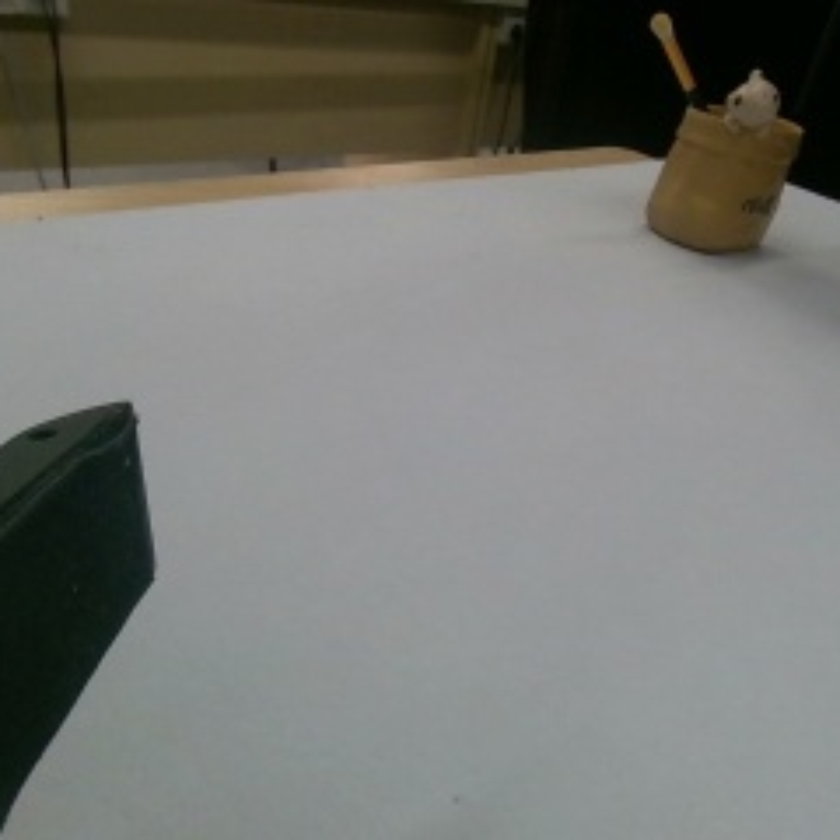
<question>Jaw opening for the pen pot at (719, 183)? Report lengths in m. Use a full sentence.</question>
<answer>A grasp on the pen pot at (719, 183) requires a jaw opening of about 0.075 metres.</answer>
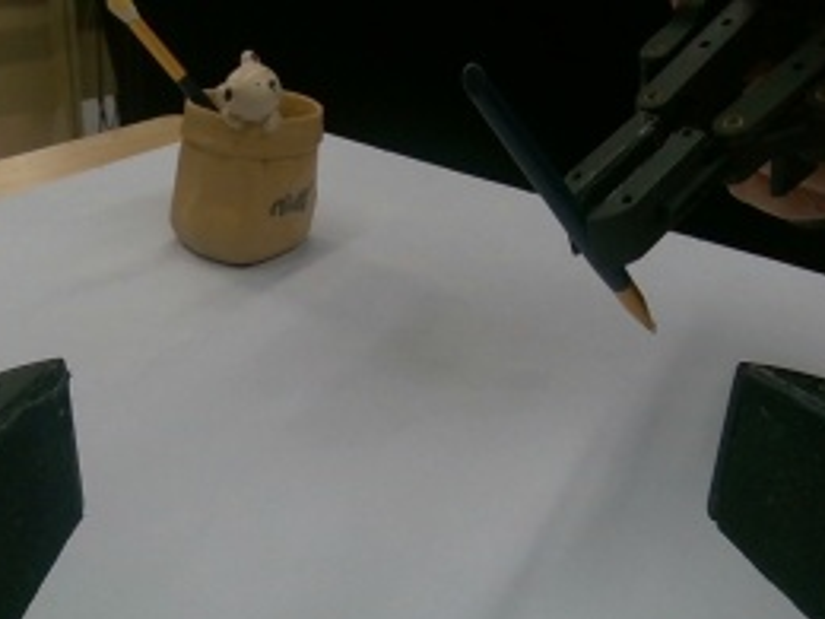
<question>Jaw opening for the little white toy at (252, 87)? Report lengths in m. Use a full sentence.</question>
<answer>A grasp on the little white toy at (252, 87) requires a jaw opening of about 0.030 metres.</answer>
